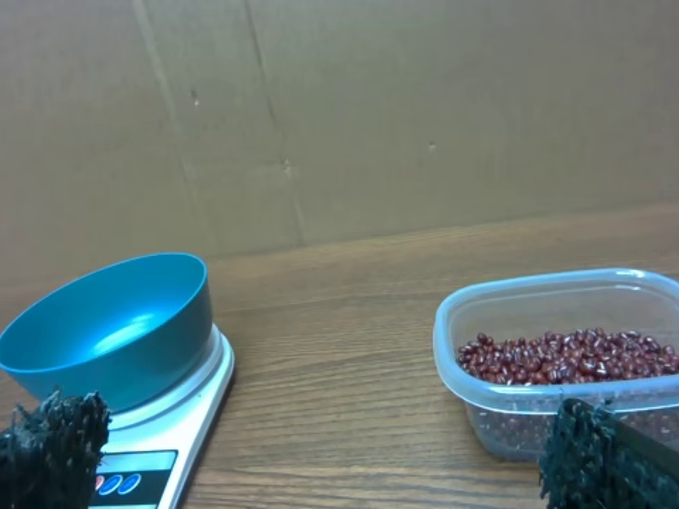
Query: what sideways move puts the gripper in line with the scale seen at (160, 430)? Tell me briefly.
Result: Something like 129 mm left.
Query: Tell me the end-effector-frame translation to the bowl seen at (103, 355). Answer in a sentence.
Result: It's 152 mm left, 117 mm down and 174 mm forward in the gripper's frame.
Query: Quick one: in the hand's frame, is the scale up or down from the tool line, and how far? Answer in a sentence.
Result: Jog 191 mm down.
